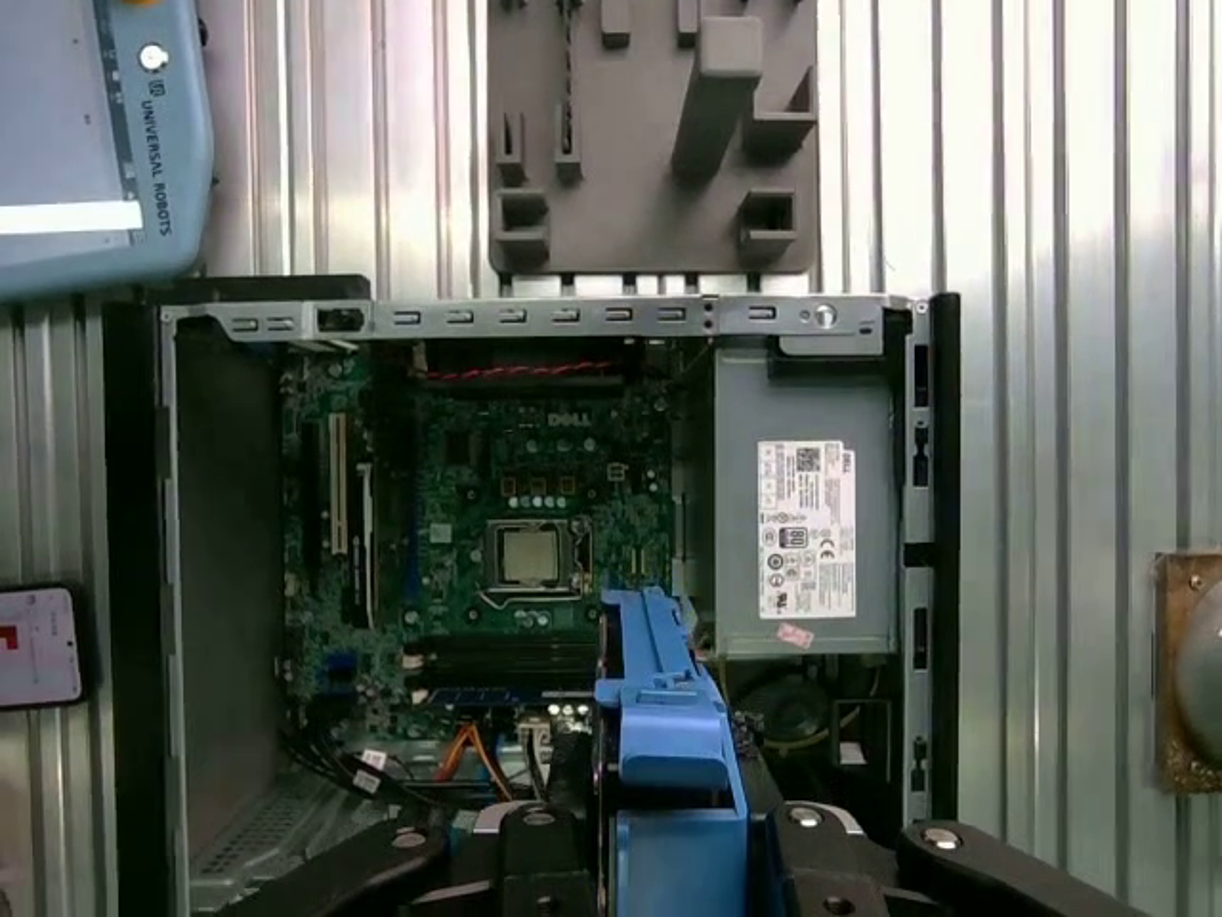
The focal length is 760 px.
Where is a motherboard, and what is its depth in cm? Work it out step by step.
Position in the image: (468, 505)
Opposite edges: (285, 542), (671, 542)
Size in pixels = 671 - 285 = 386 px
Physical size ~ 24.0 cm
Distance = focal length * physical size / size in pixels = 760 * 24.0 / 386 = 47.3 cm
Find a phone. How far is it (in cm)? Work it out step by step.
Position in the image: (41, 635)
Opposite edges: (42, 587), (42, 705)
Size in pixels = 705 - 587 = 118 px
Physical size ~ 7.6 cm
Distance = focal length * physical size / size in pixels = 760 * 7.6 / 118 = 48.9 cm
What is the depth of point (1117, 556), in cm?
48.9
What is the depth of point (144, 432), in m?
0.317
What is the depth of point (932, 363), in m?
0.319
